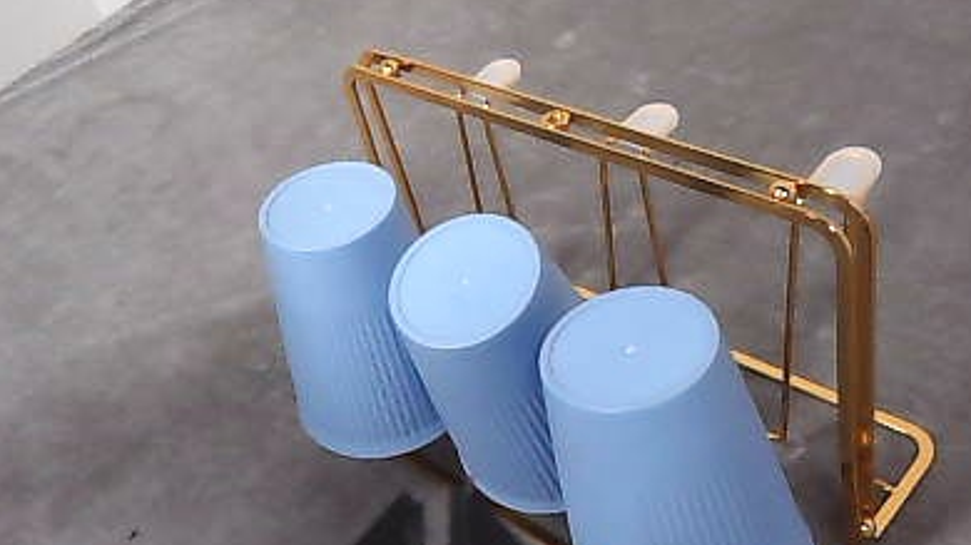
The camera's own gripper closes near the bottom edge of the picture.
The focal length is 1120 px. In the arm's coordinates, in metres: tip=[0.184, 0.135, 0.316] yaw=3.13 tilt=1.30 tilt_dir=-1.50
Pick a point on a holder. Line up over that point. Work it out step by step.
Holder: pixel (805, 202)
Going straight down, the gripper lands: below the image
Offset right in the image ≈ 0.080 m
Offset up in the image ≈ 0.199 m
Image right, in the arm's axes = (cos(yaw), sin(yaw)) = (cos(3.13), sin(3.13)) = (-1.000, 0.012)
Image up, in the arm's axes = (-sin(yaw), cos(yaw)) = (-0.012, -1.000)
Move = offset right × image right + offset up × image up = 0.080 × (-1.000, 0.012) + 0.199 × (-0.012, -1.000) = (-0.082, -0.198) m
Goal = tip + move = (0.184, 0.135) + (-0.082, -0.198) = (0.102, -0.063) m
Distance to move = √((-0.082)² + (-0.198)²) = 0.214 m
Lined up before moving (within 0.02 m)? 0.214 ≥ 0.02, so no
